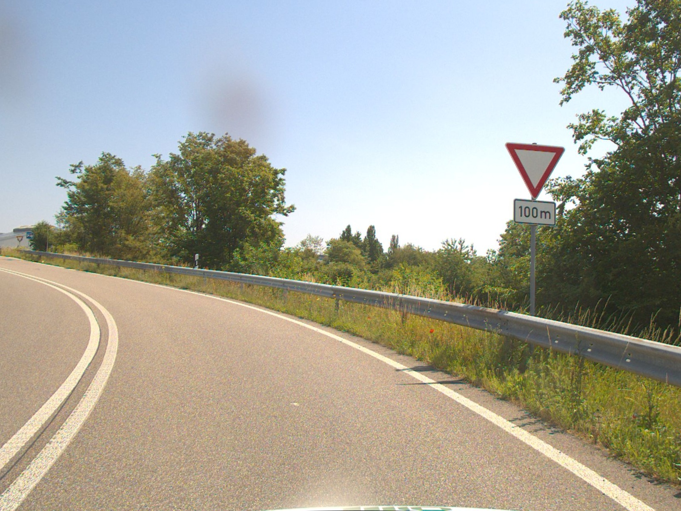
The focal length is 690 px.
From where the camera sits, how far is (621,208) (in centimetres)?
1127

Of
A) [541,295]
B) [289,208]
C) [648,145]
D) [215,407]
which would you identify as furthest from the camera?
[289,208]

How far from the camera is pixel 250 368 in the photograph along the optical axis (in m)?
9.26

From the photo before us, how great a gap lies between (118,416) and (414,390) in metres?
3.14

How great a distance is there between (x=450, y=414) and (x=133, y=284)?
2459 cm

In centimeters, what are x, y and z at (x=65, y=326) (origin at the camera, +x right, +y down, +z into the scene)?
(-545, 135, 1383)

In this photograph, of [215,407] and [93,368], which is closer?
[215,407]

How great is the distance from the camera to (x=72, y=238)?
71014 mm

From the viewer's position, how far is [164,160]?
142ft

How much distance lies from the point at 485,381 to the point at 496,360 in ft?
1.11

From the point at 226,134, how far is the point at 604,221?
3449cm

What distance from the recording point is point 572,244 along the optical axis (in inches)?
470

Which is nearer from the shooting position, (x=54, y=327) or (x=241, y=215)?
(x=54, y=327)

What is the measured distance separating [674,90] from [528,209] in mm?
4058

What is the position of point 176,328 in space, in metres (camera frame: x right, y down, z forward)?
(-3.27, 1.39, 13.83)

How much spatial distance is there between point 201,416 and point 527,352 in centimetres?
441

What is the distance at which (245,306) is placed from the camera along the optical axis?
1909 centimetres

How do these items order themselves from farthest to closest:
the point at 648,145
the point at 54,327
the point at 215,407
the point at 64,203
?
the point at 64,203
the point at 54,327
the point at 648,145
the point at 215,407

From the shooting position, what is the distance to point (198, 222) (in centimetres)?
4239

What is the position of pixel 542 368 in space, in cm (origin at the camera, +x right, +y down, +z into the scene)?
(213, 114, 722)

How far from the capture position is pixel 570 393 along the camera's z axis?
20.6 ft

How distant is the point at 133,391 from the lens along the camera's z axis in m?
7.71

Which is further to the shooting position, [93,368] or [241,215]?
[241,215]
